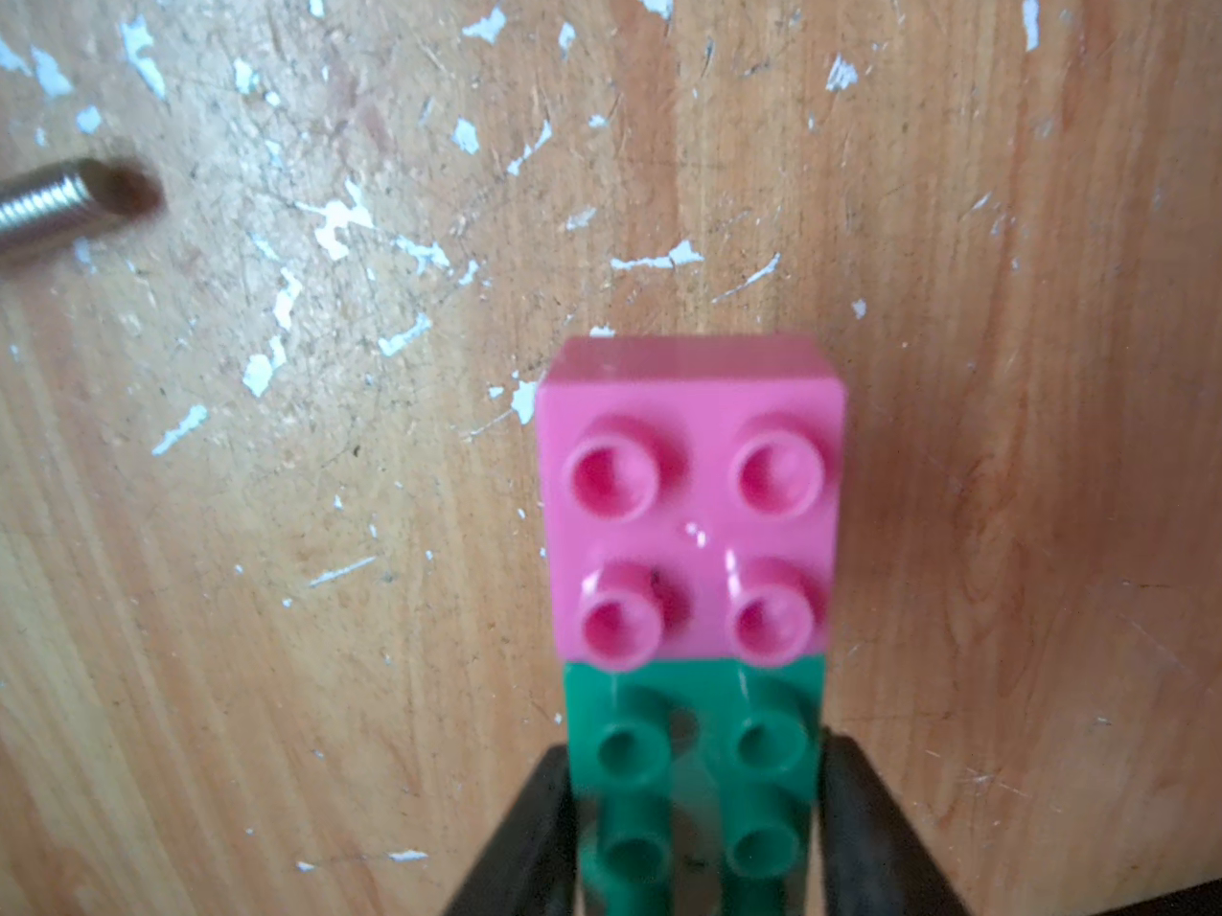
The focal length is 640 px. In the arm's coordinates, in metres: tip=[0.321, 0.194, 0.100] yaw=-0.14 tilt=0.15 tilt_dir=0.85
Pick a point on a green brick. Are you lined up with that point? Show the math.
Green brick: at (690, 737)
Spot straight below the gripper: (704, 776)
Offset right in the picture: about -0.002 m
Offset up in the picture: about 0.017 m
Picture right, in the arm's axes = (cos(yaw), sin(yaw)) = (cos(-0.14), sin(-0.14)) = (0.990, -0.140)
Picture up, in the arm's axes = (-sin(yaw), cos(yaw)) = (0.140, 0.990)
Move = offset right * picture right + offset up * picture up = -0.002 * (0.990, -0.140) + 0.017 * (0.140, 0.990) = (0.000, 0.017) m
Target = tip + move = (0.321, 0.194) + (0.000, 0.017) = (0.321, 0.211) m
Length of the move = sqrt(0.000^2 + 0.017^2) = 0.017 m
Lined up (within 0.02 m)? 0.017 < 0.02, so yes
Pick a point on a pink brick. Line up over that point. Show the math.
Pink brick: at (690, 429)
Spot straight below the gripper: (704, 776)
Offset right in the picture: about -0.003 m
Offset up in the picture: about 0.055 m
Picture right, in the arm's axes = (cos(yaw), sin(yaw)) = (cos(-0.14), sin(-0.14)) = (0.990, -0.140)
Picture up, in the arm's axes = (-sin(yaw), cos(yaw)) = (0.140, 0.990)
Move = offset right * picture right + offset up * picture up = -0.003 * (0.990, -0.140) + 0.055 * (0.140, 0.990) = (0.005, 0.055) m
Target = tip + move = (0.321, 0.194) + (0.005, 0.055) = (0.326, 0.249) m
Length of the move = sqrt(0.005^2 + 0.055^2) = 0.055 m
Lined up before moving (within 0.02 m)? 0.055 >= 0.02, so no
